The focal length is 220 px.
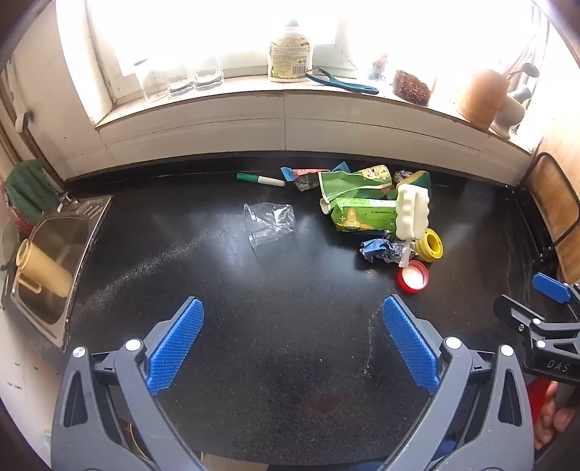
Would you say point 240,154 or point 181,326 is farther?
point 240,154

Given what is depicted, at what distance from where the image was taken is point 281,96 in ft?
1.057

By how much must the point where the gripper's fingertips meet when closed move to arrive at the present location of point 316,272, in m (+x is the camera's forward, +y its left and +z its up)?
(0.198, -0.039, -0.021)

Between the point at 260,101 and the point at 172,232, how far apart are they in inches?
11.00

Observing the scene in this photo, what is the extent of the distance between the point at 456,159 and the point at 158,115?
2.100ft

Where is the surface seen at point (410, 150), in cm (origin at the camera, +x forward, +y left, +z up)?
(38.8, -24.6, 17.6)

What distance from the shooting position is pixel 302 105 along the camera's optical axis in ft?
1.097

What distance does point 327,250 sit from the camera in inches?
13.72

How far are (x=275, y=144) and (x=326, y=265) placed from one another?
0.248 m

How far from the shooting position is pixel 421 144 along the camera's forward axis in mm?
371

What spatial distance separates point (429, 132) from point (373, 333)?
382mm

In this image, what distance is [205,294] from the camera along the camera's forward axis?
30.8 centimetres

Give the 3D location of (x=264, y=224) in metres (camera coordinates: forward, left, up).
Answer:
(0.368, 0.044, 0.019)

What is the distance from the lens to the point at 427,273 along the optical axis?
30.5 centimetres

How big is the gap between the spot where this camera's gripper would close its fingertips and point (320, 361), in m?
0.188

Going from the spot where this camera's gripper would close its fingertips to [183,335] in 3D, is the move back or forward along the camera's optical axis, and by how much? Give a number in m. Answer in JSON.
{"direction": "back", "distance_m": 0.040}

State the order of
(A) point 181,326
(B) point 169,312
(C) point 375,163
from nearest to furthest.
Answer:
(A) point 181,326 < (B) point 169,312 < (C) point 375,163

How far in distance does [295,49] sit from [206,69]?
18.0 cm

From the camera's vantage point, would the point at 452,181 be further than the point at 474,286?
Yes

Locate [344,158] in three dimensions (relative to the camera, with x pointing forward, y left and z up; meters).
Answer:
(0.411, -0.105, 0.152)

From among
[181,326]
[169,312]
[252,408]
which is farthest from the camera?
[169,312]

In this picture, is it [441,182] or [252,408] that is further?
[441,182]

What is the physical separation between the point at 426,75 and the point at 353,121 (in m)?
0.180

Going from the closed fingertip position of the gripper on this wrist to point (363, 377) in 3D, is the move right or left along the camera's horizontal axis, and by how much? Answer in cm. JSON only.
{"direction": "right", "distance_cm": 9.7}

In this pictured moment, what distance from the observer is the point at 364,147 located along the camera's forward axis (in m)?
0.399

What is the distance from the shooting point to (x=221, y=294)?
1.014ft

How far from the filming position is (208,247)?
1.153 feet
